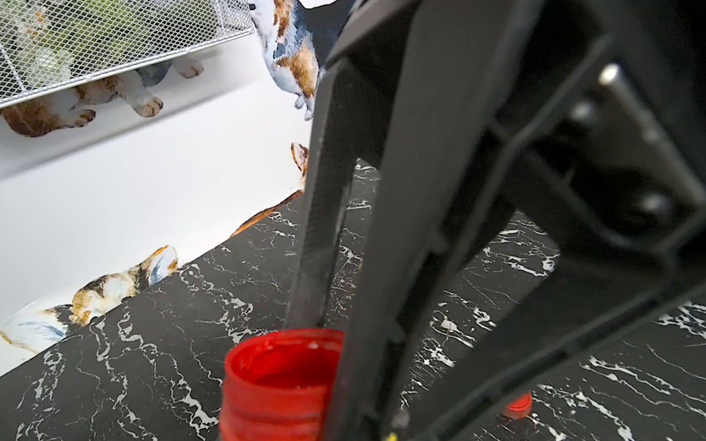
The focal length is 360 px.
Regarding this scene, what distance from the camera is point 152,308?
541 mm

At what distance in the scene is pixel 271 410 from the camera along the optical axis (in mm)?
63

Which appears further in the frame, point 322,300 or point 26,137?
point 26,137

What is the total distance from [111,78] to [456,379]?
2.166ft

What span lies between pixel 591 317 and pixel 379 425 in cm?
4.1

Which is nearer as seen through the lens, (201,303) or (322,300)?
(322,300)

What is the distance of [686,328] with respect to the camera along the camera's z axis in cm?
42.3

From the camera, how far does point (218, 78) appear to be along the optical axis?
65.8cm

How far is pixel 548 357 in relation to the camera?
0.227 feet

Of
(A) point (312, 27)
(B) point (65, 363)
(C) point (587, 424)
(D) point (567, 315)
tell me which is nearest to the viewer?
(D) point (567, 315)

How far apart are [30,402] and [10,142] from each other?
0.335 meters

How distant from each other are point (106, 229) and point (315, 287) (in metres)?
0.626

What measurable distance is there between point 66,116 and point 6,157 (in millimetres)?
96

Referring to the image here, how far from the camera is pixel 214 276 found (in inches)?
23.47

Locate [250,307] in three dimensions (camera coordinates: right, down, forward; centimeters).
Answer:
(-15.6, 12.2, 52.0)

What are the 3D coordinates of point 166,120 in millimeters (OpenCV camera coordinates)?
(-330, -165, 605)

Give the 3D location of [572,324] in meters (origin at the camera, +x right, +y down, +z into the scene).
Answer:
(0.038, 0.017, 0.069)

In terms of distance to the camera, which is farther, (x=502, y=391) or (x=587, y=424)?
(x=587, y=424)

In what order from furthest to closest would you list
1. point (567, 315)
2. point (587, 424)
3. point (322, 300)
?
point (587, 424), point (322, 300), point (567, 315)

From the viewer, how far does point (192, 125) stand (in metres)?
0.638

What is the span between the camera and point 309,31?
78.0cm

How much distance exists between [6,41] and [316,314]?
0.485 m

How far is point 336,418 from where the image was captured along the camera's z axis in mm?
61
